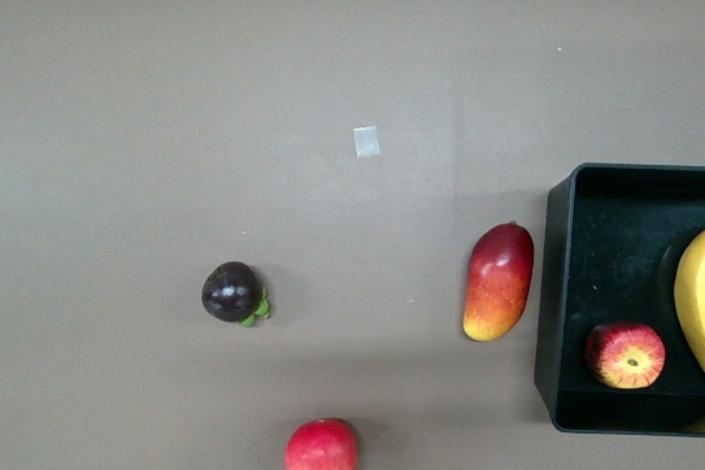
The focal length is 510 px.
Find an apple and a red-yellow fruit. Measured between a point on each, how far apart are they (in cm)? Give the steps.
Apple: pixel (623, 351), depth ≈ 48.1 cm
Red-yellow fruit: pixel (499, 278), depth ≈ 48.3 cm
Gap in the image plane ≈ 13.9 cm
Depth gap = 48.3 − 48.1 = 0.2 cm
Straight-line distance = √(gap in the image plane² + depth gap²) = √(13.9² + 0.2²) = 13.9 cm
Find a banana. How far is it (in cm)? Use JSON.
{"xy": [701, 272], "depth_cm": 49.4}
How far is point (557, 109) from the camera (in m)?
0.512
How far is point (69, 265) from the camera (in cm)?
55.3
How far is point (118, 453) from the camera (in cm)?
58.6
